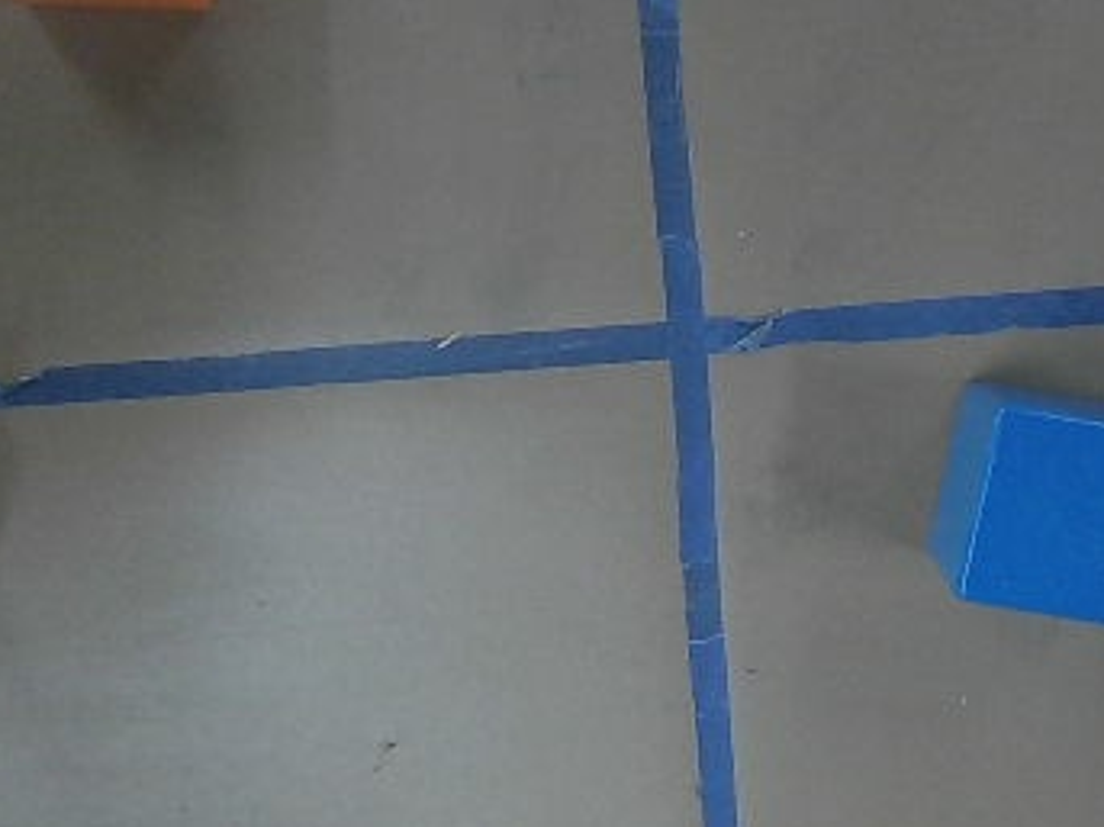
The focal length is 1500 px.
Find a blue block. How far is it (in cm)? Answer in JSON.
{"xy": [1057, 516], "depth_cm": 35.9}
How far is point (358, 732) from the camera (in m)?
0.428
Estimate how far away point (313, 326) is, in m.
0.398
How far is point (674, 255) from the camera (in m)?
0.392
